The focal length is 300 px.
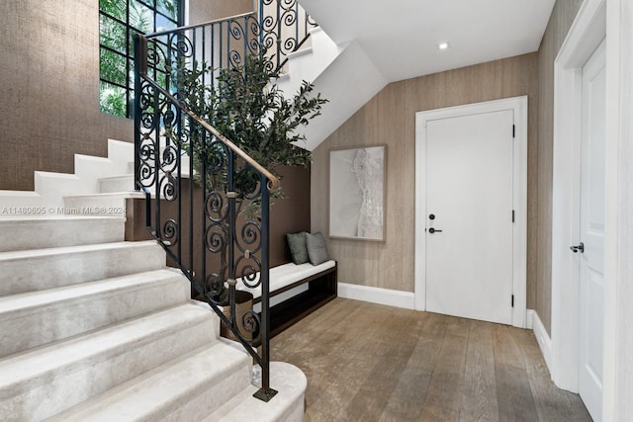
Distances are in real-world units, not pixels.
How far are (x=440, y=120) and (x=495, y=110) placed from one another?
50 cm

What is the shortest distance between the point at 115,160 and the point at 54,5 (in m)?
1.23

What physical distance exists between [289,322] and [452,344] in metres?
1.46

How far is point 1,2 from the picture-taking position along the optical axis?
2082mm

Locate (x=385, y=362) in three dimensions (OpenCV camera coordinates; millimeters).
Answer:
(516, 1136, 2254)

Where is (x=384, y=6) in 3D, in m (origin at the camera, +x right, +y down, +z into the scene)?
(0.50, -1.52, 2.24)

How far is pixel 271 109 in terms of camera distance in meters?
1.99

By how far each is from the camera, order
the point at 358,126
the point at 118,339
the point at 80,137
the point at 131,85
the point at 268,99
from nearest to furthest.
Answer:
the point at 118,339
the point at 268,99
the point at 80,137
the point at 131,85
the point at 358,126

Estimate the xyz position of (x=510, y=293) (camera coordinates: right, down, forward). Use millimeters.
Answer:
(1891, 799, 2922)

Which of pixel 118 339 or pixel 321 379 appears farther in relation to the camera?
pixel 321 379

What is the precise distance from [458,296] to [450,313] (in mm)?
203

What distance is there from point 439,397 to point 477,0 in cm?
270

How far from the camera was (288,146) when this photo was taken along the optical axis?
6.54ft

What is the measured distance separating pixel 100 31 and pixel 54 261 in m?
2.34

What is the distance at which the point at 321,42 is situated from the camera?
2695 millimetres

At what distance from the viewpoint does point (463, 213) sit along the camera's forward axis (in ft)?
10.2

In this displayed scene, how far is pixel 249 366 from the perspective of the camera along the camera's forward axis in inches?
61.6

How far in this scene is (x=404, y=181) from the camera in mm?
3436

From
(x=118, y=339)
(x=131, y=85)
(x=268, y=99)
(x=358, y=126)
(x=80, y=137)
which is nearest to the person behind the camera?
(x=118, y=339)

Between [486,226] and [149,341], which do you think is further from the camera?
[486,226]

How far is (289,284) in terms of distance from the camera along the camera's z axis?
291 cm

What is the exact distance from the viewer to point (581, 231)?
6.10 ft

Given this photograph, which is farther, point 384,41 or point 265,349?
point 384,41
